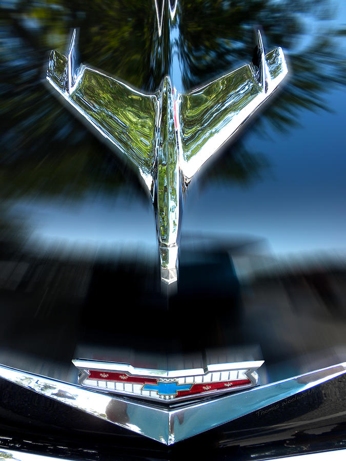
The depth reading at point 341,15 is 86.0 cm.
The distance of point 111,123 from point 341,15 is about 38.6 cm.
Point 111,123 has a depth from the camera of 68.5 cm.
